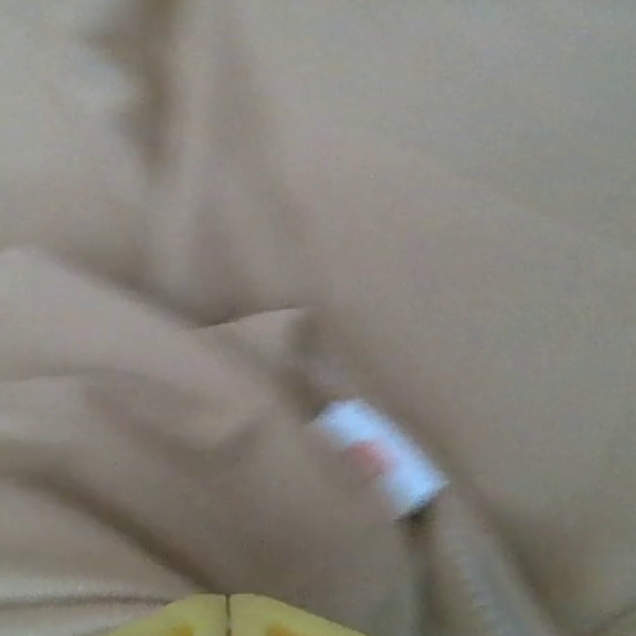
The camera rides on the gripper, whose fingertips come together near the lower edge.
Question: Are my fingertips within 10cm of the white label @ 365,432? (Y/N)
Answer: Y

